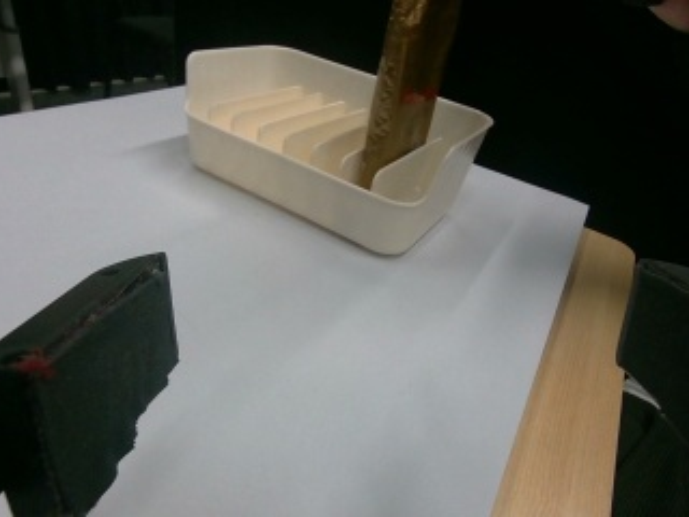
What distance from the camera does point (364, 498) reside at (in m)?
0.197

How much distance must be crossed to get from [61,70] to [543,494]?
2.535 meters

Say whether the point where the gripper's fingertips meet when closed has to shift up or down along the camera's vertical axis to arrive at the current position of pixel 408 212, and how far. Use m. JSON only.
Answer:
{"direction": "up", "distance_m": 0.039}

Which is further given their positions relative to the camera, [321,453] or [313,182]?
[313,182]

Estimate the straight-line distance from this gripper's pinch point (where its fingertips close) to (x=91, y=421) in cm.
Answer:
6.8

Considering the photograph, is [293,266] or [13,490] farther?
[293,266]

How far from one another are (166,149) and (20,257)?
0.614 ft

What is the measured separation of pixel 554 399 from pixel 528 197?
273 mm

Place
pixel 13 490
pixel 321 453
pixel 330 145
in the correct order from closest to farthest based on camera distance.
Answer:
1. pixel 13 490
2. pixel 321 453
3. pixel 330 145

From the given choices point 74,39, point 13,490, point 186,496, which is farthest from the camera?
point 74,39

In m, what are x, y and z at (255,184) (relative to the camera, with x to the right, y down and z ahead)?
(-0.072, -0.060, 0.379)

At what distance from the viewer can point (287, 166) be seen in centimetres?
34.8

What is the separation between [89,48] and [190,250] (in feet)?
7.713

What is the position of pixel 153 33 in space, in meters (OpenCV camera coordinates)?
(-0.635, -0.752, 1.564)

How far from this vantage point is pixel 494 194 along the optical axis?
491mm

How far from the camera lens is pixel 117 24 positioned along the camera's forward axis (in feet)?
5.450

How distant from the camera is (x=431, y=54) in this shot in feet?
1.068

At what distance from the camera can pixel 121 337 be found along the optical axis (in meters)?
0.075

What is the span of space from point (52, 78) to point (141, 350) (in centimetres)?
253.6

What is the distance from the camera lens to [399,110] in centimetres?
33.1

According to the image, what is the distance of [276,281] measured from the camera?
1.005 ft

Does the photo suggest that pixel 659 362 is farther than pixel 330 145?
No

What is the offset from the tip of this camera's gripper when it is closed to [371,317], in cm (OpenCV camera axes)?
(0.5, 3.0, 18.0)

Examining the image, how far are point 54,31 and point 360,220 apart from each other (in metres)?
2.328

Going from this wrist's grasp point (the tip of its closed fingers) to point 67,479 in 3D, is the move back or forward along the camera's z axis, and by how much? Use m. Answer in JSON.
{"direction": "back", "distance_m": 0.049}

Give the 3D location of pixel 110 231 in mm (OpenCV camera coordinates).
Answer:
(-158, -18, 318)

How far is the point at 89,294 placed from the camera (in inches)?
2.98
